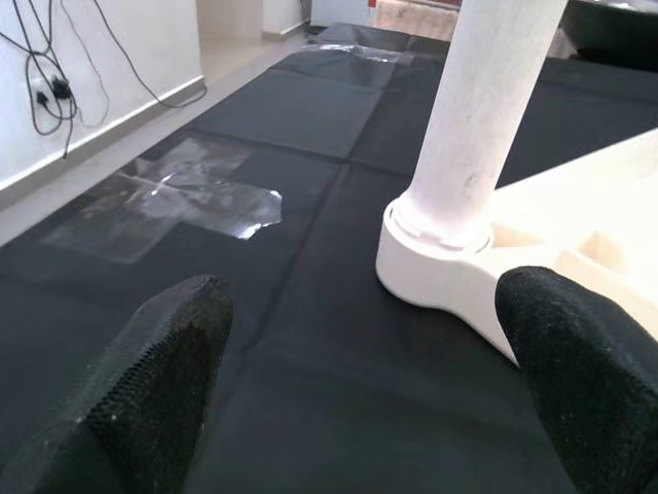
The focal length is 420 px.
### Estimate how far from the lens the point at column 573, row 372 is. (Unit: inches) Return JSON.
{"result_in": 2.9}

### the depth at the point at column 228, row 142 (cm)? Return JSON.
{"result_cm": 48.1}

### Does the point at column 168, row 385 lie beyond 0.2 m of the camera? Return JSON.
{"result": false}

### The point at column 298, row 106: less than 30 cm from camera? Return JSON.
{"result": false}

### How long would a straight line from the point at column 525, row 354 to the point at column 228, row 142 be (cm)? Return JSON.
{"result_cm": 44.8}

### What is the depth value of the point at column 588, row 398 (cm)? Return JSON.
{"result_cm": 6.9}

